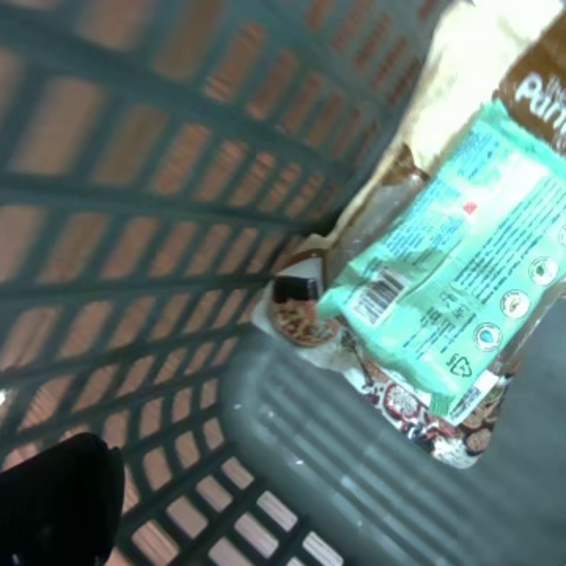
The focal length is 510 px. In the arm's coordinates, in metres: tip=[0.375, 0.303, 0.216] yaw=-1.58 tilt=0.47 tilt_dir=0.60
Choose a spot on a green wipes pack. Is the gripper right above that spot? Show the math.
Green wipes pack: pixel (436, 296)
Going straight down, the gripper lands at: (441, 339)
Error right in the image: about -0.003 m
Error up in the image: about 0.019 m
Image right, in the arm's axes = (cos(yaw), sin(yaw)) = (cos(-1.58), sin(-1.58)) = (-0.009, -1.000)
Image up, in the arm's axes = (-sin(yaw), cos(yaw)) = (1.000, -0.009)
Move = error right * image right + error up * image up = -0.003 * (-0.009, -1.000) + 0.019 * (1.000, -0.009) = (0.019, 0.003) m
Goal = tip + move = (0.375, 0.303) + (0.019, 0.003) = (0.394, 0.306) m
Distance to move = sqrt(0.019^2 + 0.003^2) = 0.019 m
Lined up (within 0.02 m)? 0.019 < 0.02, so yes
